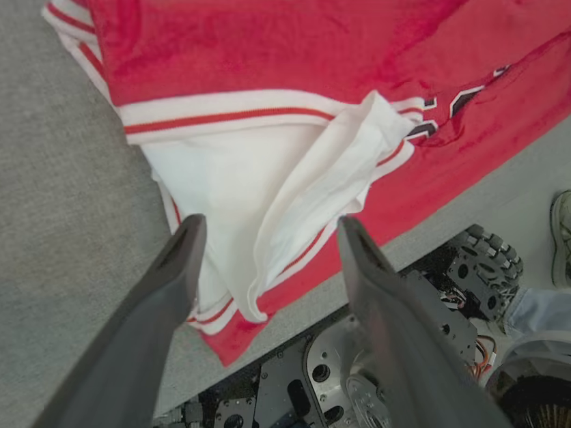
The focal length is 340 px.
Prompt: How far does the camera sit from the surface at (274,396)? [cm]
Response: 47

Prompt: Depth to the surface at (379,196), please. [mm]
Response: 220

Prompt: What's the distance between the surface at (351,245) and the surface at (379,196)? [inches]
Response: 5

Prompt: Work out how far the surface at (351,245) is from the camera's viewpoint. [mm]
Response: 93

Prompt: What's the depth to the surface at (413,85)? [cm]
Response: 21

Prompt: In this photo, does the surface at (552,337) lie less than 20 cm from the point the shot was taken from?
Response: no

